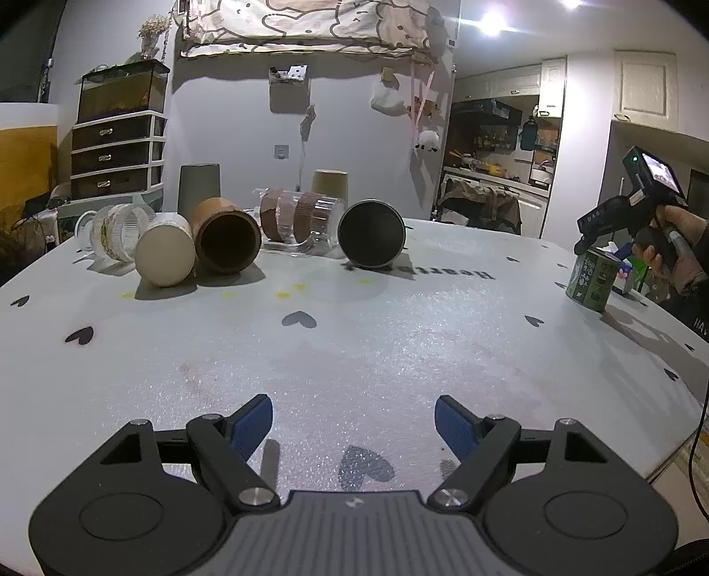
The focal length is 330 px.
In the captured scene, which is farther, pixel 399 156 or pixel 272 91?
pixel 399 156

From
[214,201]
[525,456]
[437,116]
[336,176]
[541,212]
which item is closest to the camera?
[525,456]

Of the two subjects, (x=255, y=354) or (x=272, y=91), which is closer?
(x=255, y=354)

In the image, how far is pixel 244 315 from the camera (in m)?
0.278

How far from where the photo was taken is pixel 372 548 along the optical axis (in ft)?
0.155

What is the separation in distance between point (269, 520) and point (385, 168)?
4.582 feet

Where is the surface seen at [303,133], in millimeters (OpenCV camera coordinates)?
(-196, -740, 1128)

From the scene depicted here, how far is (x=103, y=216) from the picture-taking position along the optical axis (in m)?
0.316

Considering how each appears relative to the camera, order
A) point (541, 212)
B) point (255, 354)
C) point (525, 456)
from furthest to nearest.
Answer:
1. point (541, 212)
2. point (255, 354)
3. point (525, 456)

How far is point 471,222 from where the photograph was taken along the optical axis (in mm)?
1412

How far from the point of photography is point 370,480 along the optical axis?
0.150 m

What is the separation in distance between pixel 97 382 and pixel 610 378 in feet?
1.417

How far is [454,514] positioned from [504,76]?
328.9cm

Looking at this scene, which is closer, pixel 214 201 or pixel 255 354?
pixel 255 354

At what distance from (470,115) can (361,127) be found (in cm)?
247.5

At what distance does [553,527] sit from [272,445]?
144mm

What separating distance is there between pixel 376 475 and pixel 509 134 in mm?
3601

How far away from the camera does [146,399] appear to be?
0.564 feet

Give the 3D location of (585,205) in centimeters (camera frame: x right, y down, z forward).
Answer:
(142.9, -72.7, 157.8)

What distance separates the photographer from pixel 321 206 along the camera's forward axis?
16.82 inches

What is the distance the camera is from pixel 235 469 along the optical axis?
0.070 metres

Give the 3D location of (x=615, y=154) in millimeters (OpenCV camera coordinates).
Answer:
(1577, -1018, 1324)

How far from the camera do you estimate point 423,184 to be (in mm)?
1329
